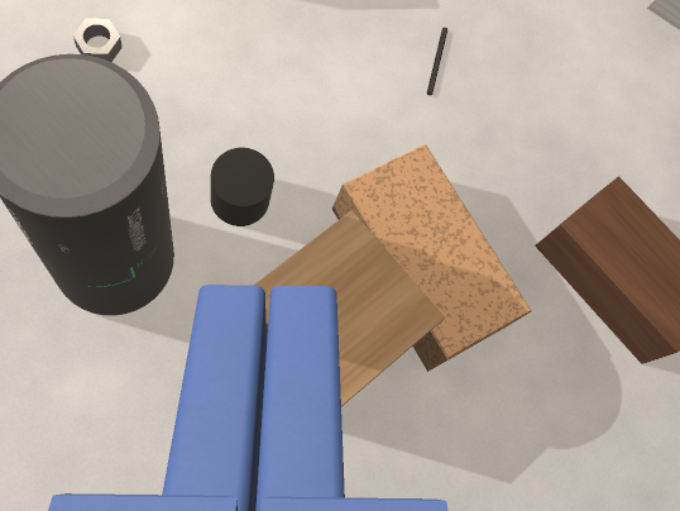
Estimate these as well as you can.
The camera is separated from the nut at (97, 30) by 38 centimetres.
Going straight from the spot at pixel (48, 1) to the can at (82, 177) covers 21 centimetres.
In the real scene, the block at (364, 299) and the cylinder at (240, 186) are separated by 8 centimetres, point to point.
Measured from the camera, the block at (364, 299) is 31 centimetres away.
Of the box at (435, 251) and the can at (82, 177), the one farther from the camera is the box.
